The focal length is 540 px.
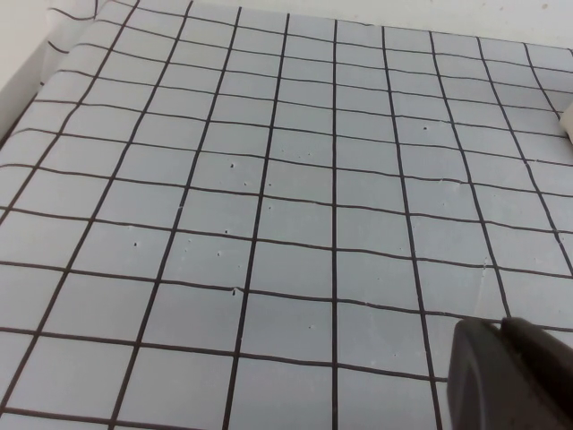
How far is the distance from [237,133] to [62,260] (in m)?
0.163

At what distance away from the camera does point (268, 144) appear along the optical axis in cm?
40.1

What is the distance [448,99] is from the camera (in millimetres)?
474

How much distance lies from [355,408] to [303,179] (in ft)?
0.555

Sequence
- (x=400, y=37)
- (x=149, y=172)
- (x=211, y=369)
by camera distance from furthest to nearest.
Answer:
(x=400, y=37) → (x=149, y=172) → (x=211, y=369)

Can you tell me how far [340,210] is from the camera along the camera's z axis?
1.169 ft

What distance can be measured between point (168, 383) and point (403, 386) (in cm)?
11.3

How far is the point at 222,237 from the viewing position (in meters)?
0.327

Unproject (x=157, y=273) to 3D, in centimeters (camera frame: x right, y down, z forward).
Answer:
(-7.0, 2.9, 30.2)

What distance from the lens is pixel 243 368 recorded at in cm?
26.5

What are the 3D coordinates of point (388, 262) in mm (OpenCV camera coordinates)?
(63, 25, 326)

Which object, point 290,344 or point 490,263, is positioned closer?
point 290,344

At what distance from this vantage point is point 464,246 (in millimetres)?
342

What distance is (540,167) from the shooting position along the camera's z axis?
41.4 centimetres

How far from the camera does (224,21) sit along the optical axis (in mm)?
540

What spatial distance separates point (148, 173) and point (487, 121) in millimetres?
281

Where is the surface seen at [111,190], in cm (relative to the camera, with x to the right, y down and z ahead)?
(-11.0, -2.0, 34.8)

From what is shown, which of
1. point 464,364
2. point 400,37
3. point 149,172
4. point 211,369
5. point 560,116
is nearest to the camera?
point 464,364

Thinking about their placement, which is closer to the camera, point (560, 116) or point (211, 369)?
point (211, 369)

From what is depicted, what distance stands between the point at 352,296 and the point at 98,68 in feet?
0.977

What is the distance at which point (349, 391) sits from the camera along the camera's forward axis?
0.859 feet

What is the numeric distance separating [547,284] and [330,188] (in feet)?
0.479

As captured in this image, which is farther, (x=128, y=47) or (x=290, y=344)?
(x=128, y=47)
